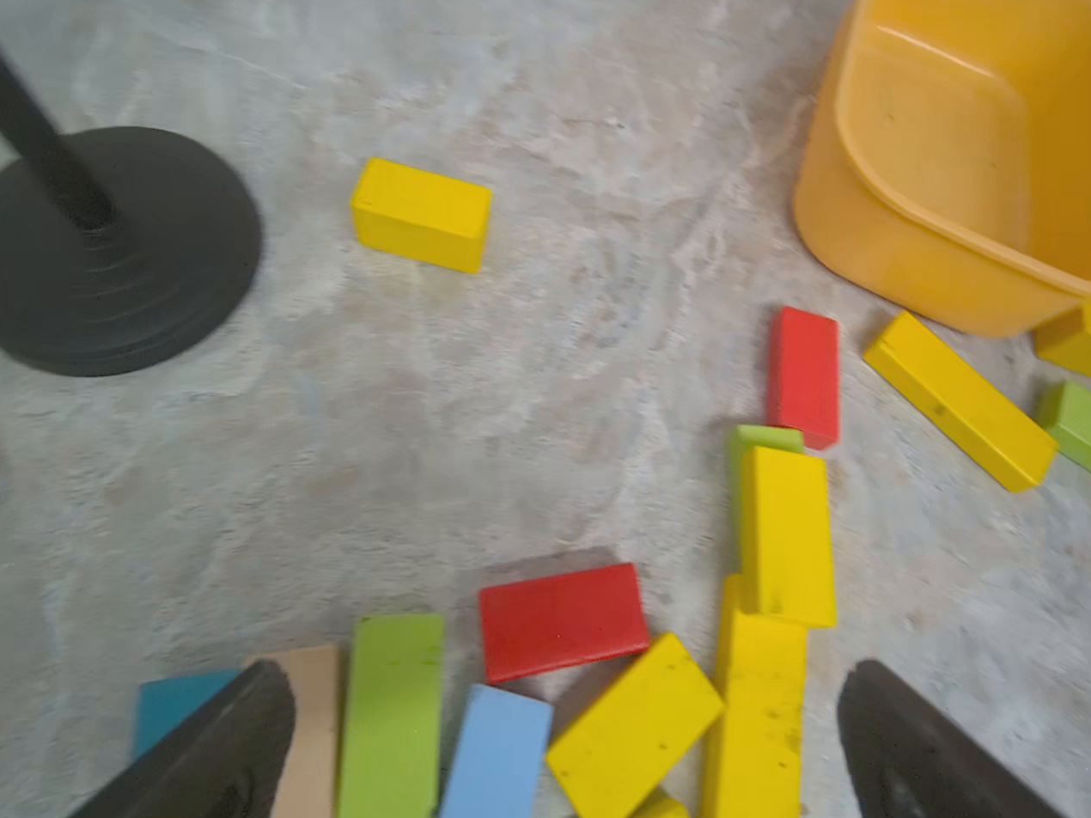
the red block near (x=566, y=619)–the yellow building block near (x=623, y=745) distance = 0.039 m.
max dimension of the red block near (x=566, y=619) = 0.055 m.
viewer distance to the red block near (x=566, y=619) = 0.199 m.
